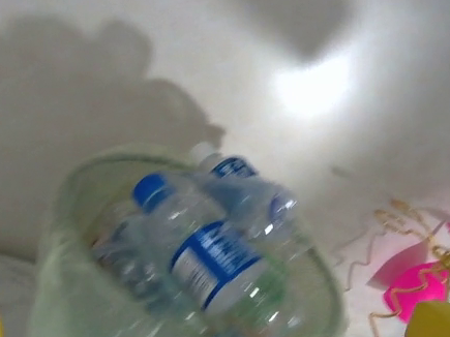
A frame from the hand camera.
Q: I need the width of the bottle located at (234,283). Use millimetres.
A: 54 millimetres
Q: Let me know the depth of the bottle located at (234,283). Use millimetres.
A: 261 millimetres
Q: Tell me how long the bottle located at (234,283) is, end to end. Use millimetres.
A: 156 millimetres
